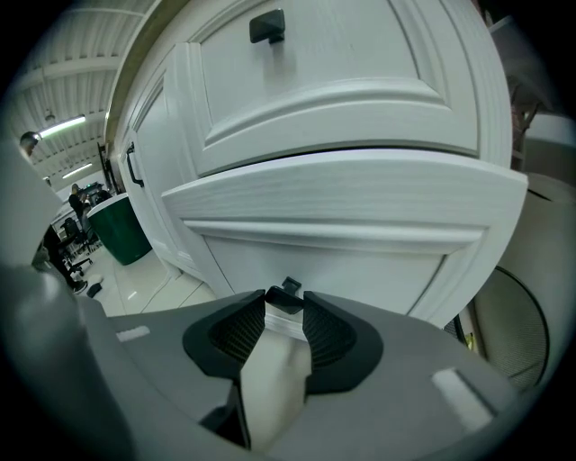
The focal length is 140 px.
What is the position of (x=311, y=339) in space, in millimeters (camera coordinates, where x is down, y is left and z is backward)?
(84, -18, -85)

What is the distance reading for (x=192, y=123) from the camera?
12.5 centimetres

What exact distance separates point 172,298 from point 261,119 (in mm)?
748

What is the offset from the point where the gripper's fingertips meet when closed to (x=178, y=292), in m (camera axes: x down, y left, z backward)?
(0.241, 0.500, -0.389)

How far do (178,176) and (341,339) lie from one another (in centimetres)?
28.2

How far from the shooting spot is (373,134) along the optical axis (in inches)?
3.16

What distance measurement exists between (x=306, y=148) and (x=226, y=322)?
13.4 centimetres

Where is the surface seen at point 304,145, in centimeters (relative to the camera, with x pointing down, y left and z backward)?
(-7.0, -1.4, -10.4)

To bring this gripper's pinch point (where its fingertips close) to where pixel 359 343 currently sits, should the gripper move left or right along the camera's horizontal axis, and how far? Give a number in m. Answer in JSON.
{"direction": "right", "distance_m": 0.036}

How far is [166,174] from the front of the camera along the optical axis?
0.638 feet

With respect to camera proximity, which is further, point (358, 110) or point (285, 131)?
point (285, 131)

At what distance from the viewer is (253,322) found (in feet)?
0.281

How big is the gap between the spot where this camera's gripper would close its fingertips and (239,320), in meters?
0.042

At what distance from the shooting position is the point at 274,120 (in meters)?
0.100

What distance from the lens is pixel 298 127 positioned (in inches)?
3.85

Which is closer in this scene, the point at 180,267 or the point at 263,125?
the point at 263,125

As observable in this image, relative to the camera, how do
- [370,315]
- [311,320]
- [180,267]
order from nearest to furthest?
[370,315] < [311,320] < [180,267]

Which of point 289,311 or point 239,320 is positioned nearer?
point 239,320

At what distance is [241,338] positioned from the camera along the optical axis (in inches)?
2.79

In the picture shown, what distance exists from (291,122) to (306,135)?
0.018 metres

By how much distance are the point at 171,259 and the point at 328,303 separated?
56.9cm

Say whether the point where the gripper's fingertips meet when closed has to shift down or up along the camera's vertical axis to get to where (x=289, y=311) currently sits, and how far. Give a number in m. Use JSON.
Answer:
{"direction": "down", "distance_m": 0.020}

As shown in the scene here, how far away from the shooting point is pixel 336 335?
0.202 ft

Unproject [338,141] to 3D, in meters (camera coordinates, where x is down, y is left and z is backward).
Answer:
(-0.069, -0.040, -0.093)

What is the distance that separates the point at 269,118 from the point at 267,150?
0.030 m

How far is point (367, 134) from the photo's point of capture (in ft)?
0.270

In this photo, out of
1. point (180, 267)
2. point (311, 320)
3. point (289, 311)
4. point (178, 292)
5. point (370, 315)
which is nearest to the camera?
point (370, 315)
